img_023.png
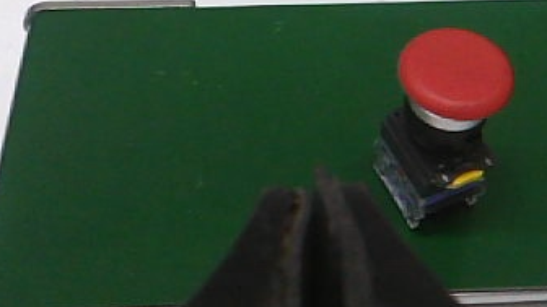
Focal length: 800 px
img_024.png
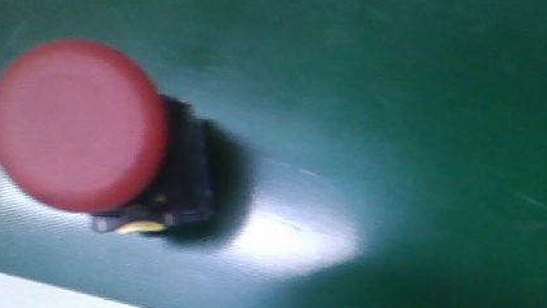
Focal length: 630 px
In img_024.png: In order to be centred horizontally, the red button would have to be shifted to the right.
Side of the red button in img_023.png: right.
